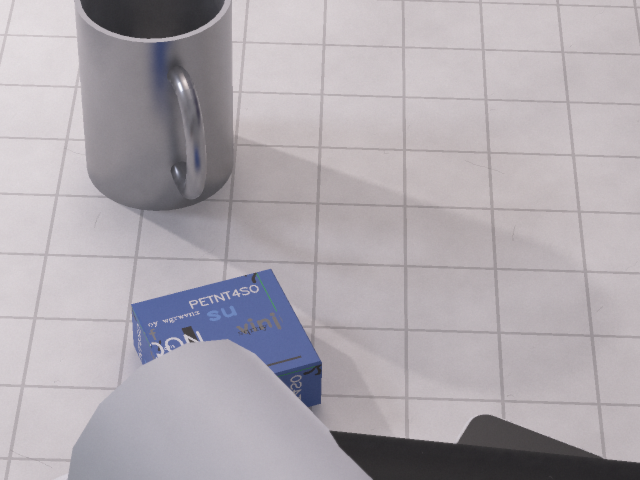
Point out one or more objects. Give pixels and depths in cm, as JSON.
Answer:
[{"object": "mug", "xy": [156, 99], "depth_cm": 102.9}]

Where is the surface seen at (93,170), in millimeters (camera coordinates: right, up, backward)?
(-120, 37, -1086)

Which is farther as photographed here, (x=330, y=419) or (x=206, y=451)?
(x=330, y=419)

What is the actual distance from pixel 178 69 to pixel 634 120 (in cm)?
27.8

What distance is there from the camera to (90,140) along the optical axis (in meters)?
1.07

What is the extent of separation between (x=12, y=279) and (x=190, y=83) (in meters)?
0.14

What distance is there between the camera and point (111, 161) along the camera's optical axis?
1.07 meters

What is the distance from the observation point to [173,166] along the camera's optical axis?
3.477ft

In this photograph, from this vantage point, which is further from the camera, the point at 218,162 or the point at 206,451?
the point at 218,162

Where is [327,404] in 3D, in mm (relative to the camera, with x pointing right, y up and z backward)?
(4, -79, -980)

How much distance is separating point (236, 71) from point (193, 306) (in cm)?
22.4

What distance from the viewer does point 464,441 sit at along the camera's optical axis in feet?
3.13

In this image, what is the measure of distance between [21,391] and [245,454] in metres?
0.44

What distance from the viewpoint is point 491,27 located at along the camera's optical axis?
3.950 feet

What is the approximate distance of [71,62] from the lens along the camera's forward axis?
3.844ft

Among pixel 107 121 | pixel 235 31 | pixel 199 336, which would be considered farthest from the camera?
pixel 235 31

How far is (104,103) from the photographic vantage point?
3.417 ft

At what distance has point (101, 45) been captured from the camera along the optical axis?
3.333ft
